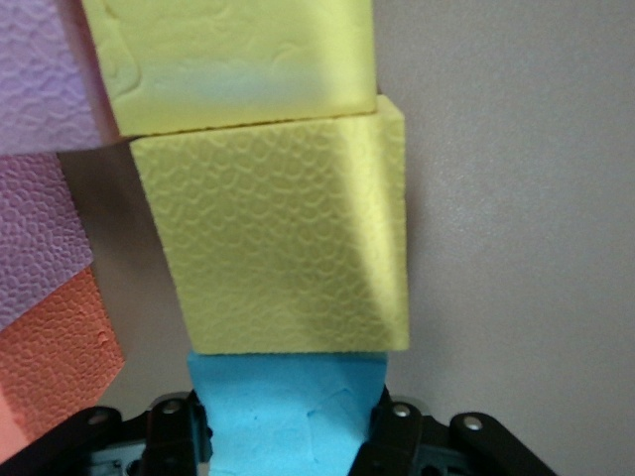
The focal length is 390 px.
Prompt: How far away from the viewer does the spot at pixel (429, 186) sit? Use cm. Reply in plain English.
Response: The depth of the spot at pixel (429, 186) is 14.4 centimeters.

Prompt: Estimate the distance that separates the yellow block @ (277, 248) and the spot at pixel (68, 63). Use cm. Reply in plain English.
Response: From the yellow block @ (277, 248) to the spot at pixel (68, 63) it is 5.9 centimeters.

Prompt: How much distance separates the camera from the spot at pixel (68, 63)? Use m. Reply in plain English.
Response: The distance from the camera to the spot at pixel (68, 63) is 0.079 meters.

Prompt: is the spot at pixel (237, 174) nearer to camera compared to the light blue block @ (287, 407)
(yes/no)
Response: yes

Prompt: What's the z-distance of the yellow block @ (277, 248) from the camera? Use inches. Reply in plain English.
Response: The yellow block @ (277, 248) has a depth from the camera of 3.7 inches.

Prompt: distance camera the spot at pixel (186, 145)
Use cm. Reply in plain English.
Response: The spot at pixel (186, 145) appears at a camera distance of 8.6 centimeters.

